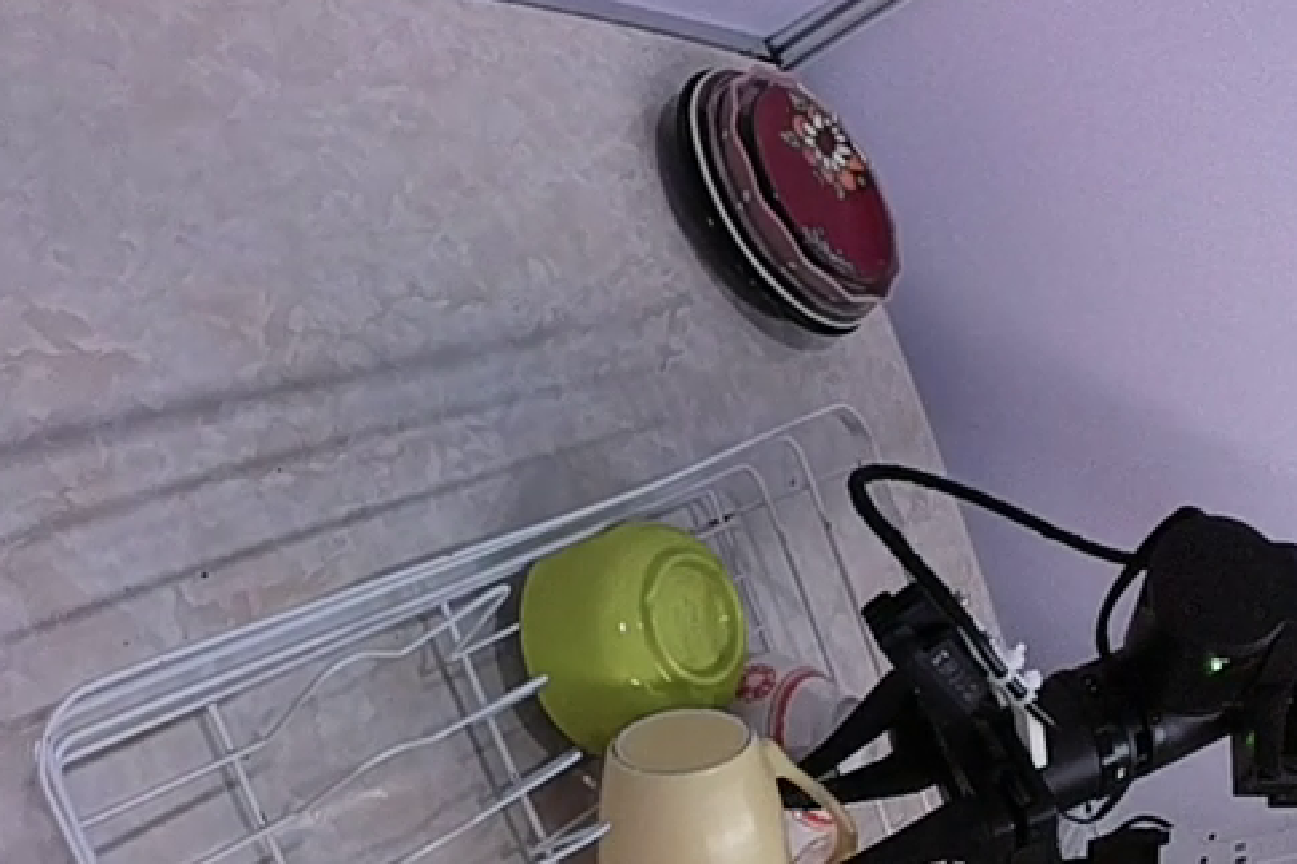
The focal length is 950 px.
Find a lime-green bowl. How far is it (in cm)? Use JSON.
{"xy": [635, 635], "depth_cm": 37.7}
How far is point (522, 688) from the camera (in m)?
0.399
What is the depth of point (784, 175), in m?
0.614
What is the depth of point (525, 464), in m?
0.461
